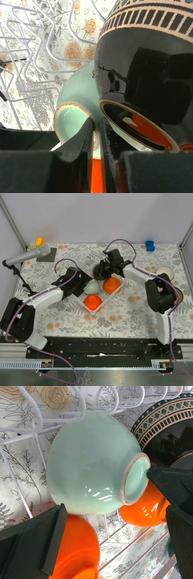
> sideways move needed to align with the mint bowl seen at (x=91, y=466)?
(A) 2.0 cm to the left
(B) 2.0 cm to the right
(A) 2.0 cm to the left
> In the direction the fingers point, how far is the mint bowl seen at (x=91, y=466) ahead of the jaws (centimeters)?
2.7 cm.
